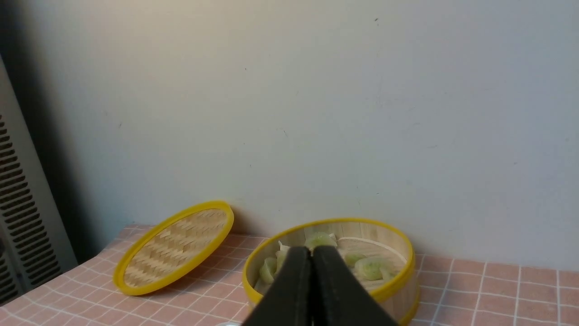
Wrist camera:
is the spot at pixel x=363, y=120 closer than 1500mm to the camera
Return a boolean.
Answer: true
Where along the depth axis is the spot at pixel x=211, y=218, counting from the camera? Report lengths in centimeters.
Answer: It's 87.7cm away.
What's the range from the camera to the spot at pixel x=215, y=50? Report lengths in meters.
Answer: Roughly 0.775m.
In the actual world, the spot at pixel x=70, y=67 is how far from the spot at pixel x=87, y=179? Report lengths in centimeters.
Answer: Just about 31.2cm.
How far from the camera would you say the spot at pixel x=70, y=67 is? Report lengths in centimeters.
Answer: Roughly 100.8cm from the viewpoint.
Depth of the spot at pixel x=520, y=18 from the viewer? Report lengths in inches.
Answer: I'd estimate 20.5in.
